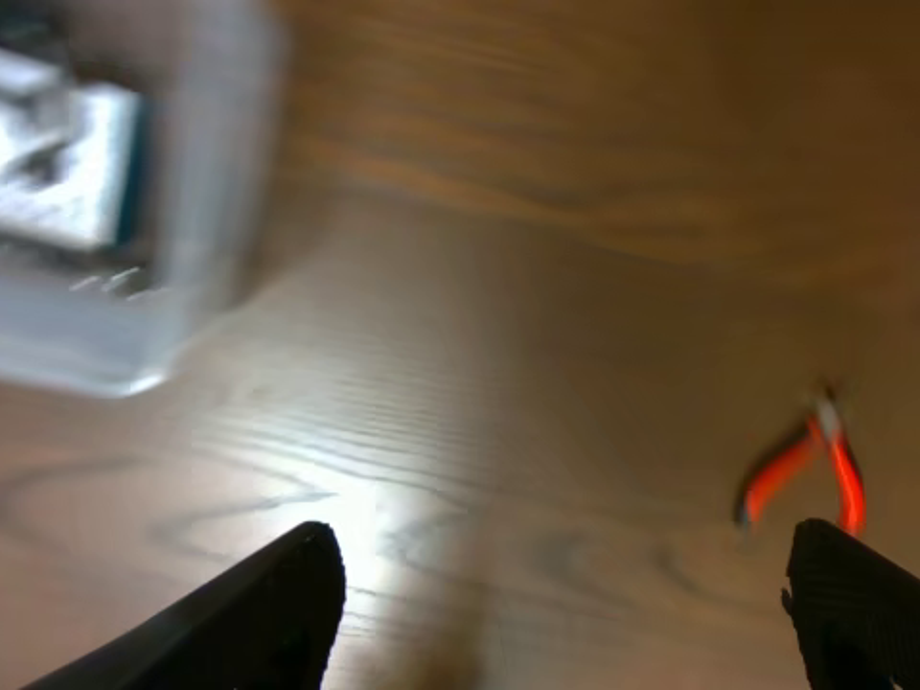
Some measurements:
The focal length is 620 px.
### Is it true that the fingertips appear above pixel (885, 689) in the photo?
Yes.

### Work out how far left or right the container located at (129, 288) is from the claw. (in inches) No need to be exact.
Left: 9 in.

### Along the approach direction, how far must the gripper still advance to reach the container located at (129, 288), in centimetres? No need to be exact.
25 cm.

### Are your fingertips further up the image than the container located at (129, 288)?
No.

